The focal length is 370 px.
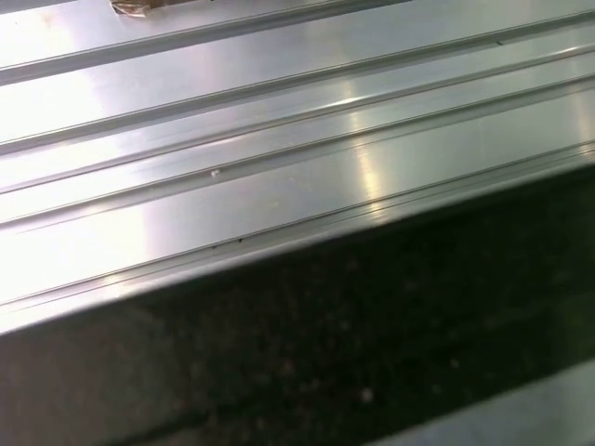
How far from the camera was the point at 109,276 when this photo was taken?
19.3cm

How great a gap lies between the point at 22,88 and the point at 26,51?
0.019m

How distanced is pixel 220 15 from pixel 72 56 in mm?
83

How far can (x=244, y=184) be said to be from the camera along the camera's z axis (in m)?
0.207

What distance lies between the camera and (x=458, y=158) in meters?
0.219

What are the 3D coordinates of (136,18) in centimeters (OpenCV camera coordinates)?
(-8.7, -11.5, 19.9)

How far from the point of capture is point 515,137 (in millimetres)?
223

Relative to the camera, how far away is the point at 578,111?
8.93 inches

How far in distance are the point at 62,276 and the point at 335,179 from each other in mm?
156

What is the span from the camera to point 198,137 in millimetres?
203

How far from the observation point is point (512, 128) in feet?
0.734

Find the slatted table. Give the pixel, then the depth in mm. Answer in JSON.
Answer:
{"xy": [280, 139], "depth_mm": 209}

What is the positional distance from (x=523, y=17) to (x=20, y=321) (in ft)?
1.094

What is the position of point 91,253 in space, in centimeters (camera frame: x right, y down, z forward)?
(-10.9, 1.3, 19.5)

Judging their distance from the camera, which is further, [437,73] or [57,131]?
[437,73]

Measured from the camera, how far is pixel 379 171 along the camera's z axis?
0.706ft

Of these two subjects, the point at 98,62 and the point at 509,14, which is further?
the point at 509,14
